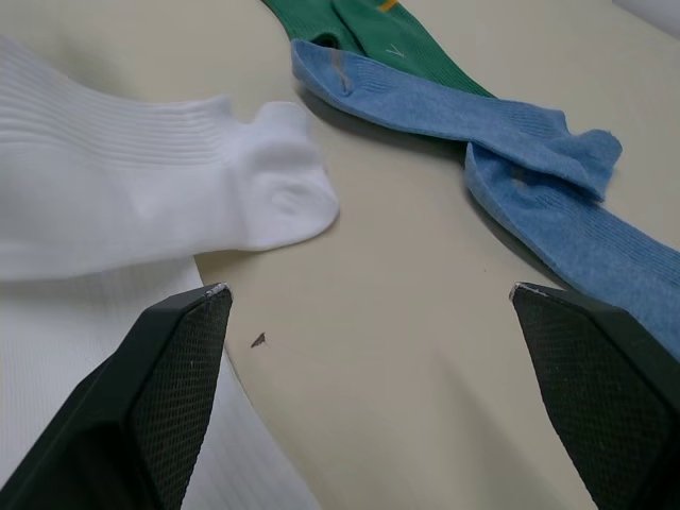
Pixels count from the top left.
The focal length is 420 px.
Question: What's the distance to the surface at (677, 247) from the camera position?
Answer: 0.244 metres

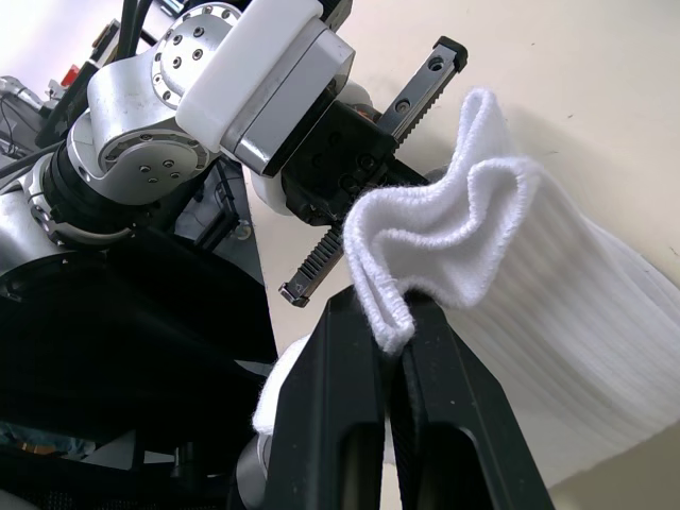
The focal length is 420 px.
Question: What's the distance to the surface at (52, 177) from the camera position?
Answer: 0.232 metres

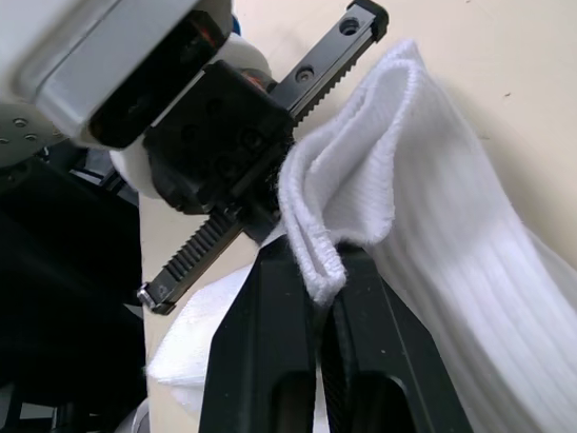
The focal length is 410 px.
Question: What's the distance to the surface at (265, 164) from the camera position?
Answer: 0.114 metres

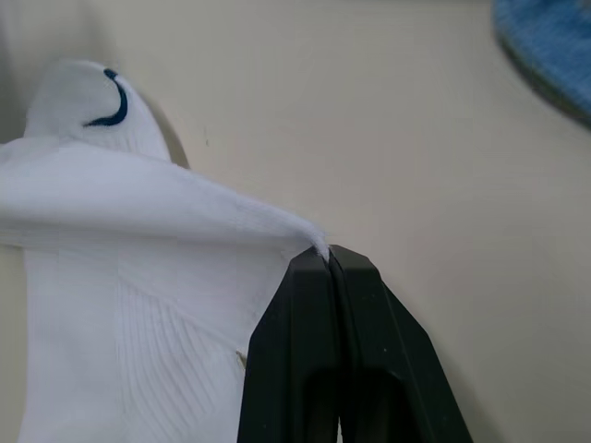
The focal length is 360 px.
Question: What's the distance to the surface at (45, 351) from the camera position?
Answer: 0.141 metres

